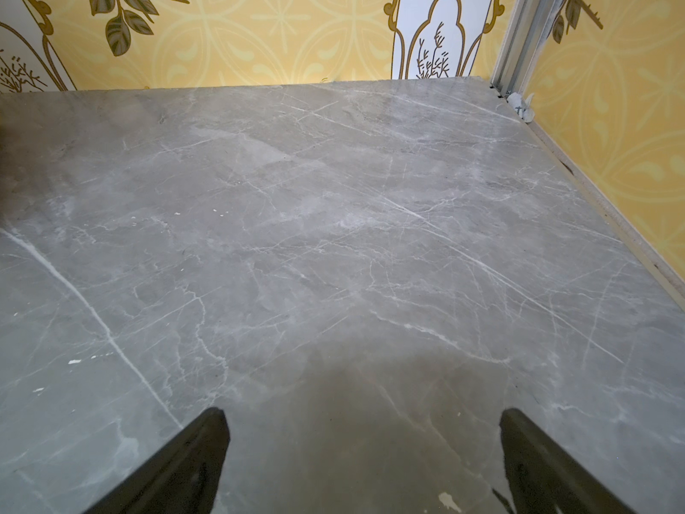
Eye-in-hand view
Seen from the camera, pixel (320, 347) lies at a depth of 17cm.
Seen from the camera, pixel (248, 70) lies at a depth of 41cm.
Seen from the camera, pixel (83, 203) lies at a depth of 25cm.
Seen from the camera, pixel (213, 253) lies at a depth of 22cm.
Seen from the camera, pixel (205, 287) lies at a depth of 20cm.
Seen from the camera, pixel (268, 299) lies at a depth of 19cm.
